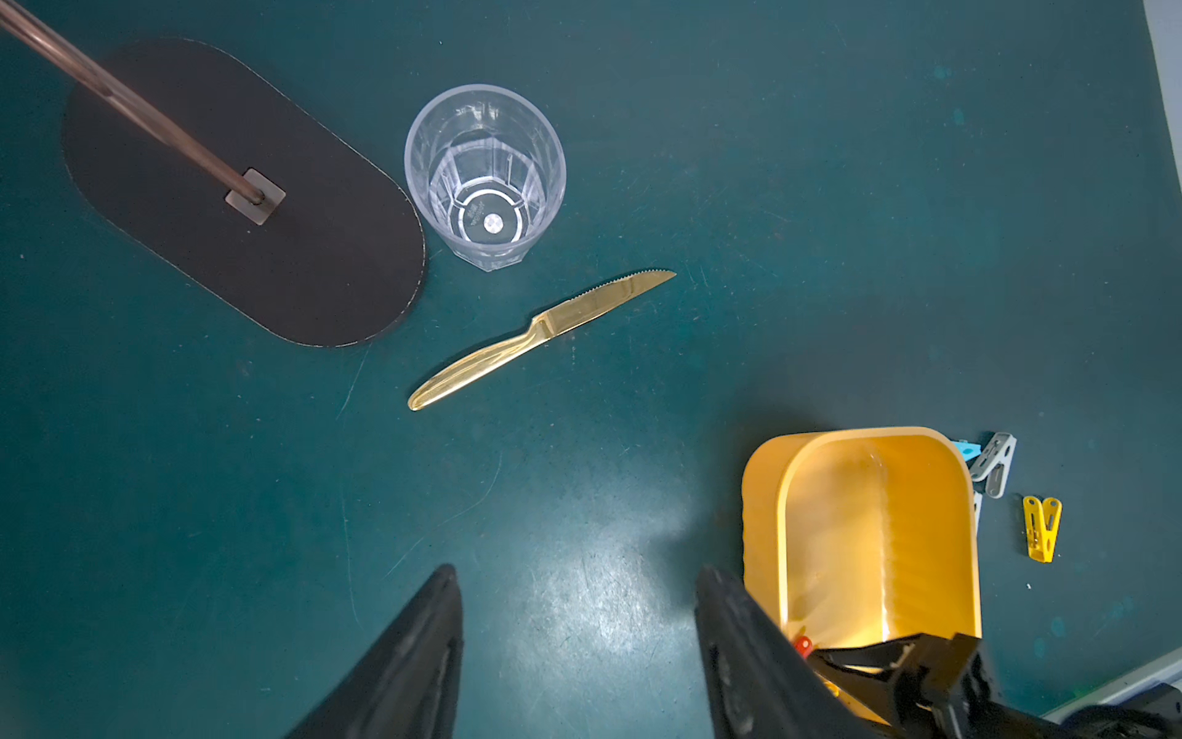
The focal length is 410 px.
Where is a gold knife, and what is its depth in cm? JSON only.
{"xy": [609, 296], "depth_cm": 32.0}
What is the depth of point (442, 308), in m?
0.295
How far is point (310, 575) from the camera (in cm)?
27.3
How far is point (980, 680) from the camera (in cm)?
24.5
